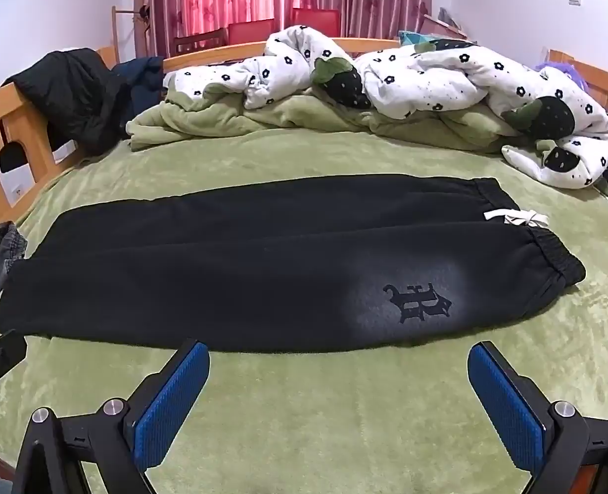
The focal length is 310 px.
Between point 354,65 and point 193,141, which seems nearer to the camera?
point 354,65

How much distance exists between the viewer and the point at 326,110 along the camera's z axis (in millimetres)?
776

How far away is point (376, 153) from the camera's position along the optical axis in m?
0.676

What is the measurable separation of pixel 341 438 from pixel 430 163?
23.58 inches

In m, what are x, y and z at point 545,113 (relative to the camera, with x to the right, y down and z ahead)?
(0.571, -0.335, 0.514)

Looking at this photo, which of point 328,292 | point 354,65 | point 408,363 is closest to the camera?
point 408,363

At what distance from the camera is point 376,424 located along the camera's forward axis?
0.228 m

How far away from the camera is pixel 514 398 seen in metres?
0.065

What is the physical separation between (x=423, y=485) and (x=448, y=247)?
28.1cm

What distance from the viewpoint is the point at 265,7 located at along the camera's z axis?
1.802m

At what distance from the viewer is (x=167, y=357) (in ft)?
0.954

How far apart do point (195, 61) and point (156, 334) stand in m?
1.060

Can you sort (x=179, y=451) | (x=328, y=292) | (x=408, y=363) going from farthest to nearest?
(x=328, y=292)
(x=408, y=363)
(x=179, y=451)

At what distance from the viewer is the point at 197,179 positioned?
2.039 ft

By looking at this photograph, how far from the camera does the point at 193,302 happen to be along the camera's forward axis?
0.333 m

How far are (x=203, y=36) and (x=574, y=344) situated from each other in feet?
8.720

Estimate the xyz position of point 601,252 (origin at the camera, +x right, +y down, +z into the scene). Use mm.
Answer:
(541, 6, 360)

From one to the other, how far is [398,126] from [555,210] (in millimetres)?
447

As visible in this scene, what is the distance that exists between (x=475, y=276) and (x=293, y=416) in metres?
0.261

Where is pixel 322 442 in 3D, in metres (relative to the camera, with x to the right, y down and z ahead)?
(0.011, 0.165, 0.220)

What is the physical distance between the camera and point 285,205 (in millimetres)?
493
